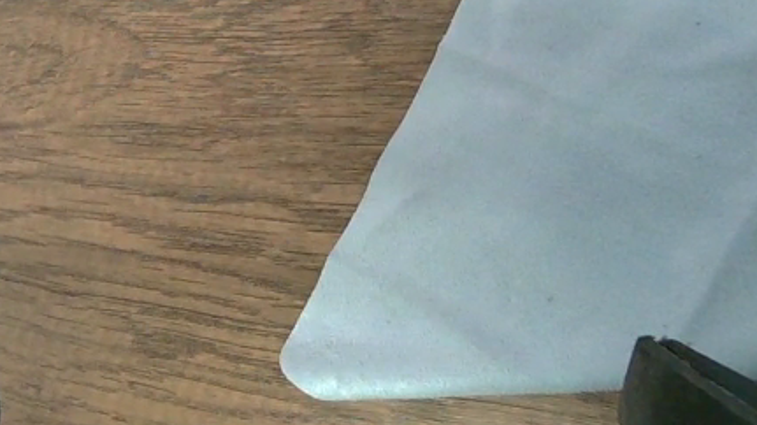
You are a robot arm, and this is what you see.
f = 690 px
Which direction and how far sideways to align the fingertips with the light blue cloth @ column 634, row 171?
A. left by 2.6 inches
B. right by 2.6 inches
Answer:
B.
What's the forward offset of the light blue cloth from the fingertips along the tool axis?
A. 1.4 inches
B. 2.1 inches
C. 0.6 inches
D. 0.9 inches
Answer:
B.
